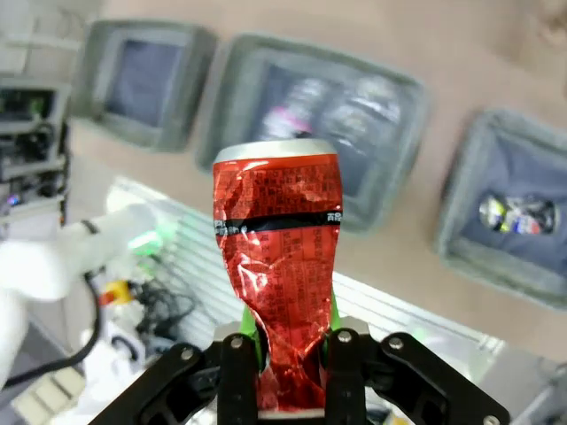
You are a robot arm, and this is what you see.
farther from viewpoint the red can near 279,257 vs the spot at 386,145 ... the spot at 386,145
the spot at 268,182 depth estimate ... 10.6 cm
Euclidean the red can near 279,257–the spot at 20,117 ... 230.2 cm
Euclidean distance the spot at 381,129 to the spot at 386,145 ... 2.4 cm
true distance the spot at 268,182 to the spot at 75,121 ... 63.7 cm
